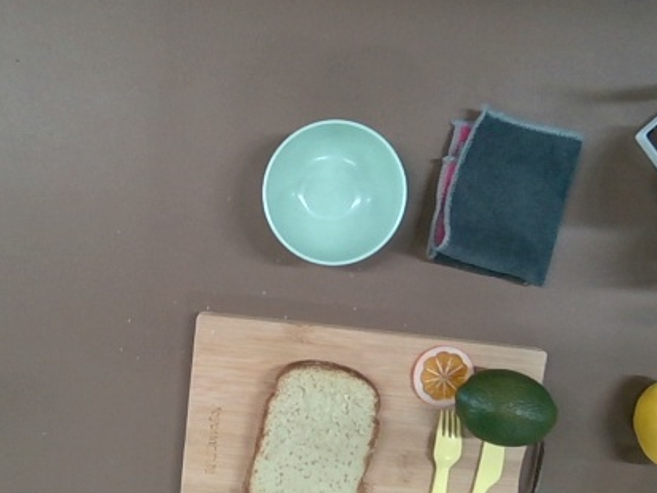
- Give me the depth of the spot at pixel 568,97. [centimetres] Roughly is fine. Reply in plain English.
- From the lens, the spot at pixel 568,97 is about 58 centimetres away.
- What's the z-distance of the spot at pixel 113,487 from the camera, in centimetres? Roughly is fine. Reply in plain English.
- The spot at pixel 113,487 appears at a camera distance of 57 centimetres.
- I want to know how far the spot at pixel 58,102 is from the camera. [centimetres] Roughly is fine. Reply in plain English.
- The spot at pixel 58,102 sits 54 centimetres from the camera.
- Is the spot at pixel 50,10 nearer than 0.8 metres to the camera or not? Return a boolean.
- true
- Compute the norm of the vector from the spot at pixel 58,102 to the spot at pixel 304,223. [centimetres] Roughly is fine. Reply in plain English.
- The vector from the spot at pixel 58,102 to the spot at pixel 304,223 has a length of 25 centimetres.
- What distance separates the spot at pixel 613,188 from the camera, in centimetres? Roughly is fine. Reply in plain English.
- The spot at pixel 613,188 has a depth from the camera of 60 centimetres.
